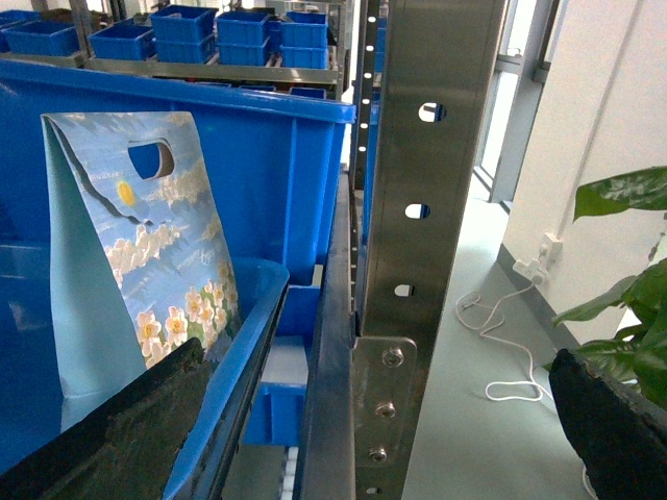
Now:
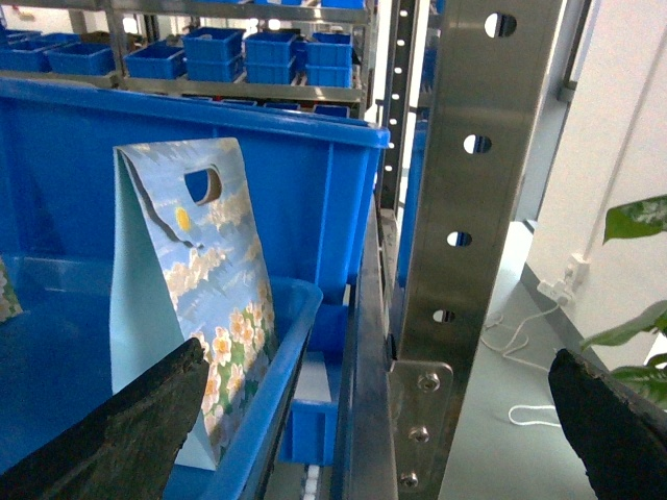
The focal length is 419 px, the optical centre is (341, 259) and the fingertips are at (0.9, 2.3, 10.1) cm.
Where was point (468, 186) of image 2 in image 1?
[424, 159]
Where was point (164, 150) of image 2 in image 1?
[103, 120]
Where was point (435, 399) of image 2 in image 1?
[399, 374]
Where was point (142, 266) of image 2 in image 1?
[81, 242]
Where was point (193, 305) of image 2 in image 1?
[141, 284]
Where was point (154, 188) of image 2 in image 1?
[90, 159]
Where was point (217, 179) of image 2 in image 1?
[169, 154]
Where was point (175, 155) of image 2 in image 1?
[117, 127]
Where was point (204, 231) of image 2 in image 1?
[153, 207]
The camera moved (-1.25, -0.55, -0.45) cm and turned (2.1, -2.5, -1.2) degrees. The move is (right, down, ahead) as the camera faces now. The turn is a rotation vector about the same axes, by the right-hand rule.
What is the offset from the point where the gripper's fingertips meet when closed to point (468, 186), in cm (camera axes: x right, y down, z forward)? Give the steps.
In image 1: (424, 159)
Lens distortion: small
With the camera's turn undone = (424, 159) rotated by (-2.1, 2.5, 1.2) degrees = (444, 176)
Parallax in x = 444 - 468 = -24 px
Pixels from centre = 444 - 341 = 103 px
Depth = (focal length × move right - pixels from centre × move ahead) / parallax = (419 × (-1.25) - 103 × (-0.45)) / (-24) = (-523.75 - (-46.35)) / (-24) = -477.4 / (-24) = 19.9 cm
Right of the camera = (x - centre x) × depth / focal length = (468 - 341) × 19.9 / 419 = 6.0 cm
Down from the camera = (y - centre y) × depth / focal length = (186 - 259) × 19.9 / 419 = -3.5 cm
From the fingertips = (right, down, depth) - fingertips = (6.0, -3.5, 19.9) - (0.9, 2.3, 10.1) = (5.1, -5.8, 9.8) cm
Between the fingers? no
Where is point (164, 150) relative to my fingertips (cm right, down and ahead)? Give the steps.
In image 1: (103, 120)
Lens distortion: small
With the camera's turn undone = (103, 120) rotated by (-2.1, 2.5, 1.2) degrees = (132, 135)
Parallax in x = 132 - 164 = -32 px
Pixels from centre = 132 - 341 = -209 px
Depth = (focal length × move right - pixels from centre × move ahead) / parallax = (419 × (-1.25) - (-209) × (-0.45)) / (-32) = (-523.75 - 94.05) / (-32) = -617.8 / (-32) = 19.3 cm
Right of the camera = (x - centre x) × depth / focal length = (164 - 341) × 19.3 / 419 = -8.2 cm
Down from the camera = (y - centre y) × depth / focal length = (150 - 259) × 19.3 / 419 = -5.0 cm
From the fingertips = (right, down, depth) - fingertips = (-8.2, -5.0, 19.3) - (0.9, 2.3, 10.1) = (-9.1, -7.3, 9.2) cm
Between the fingers? no
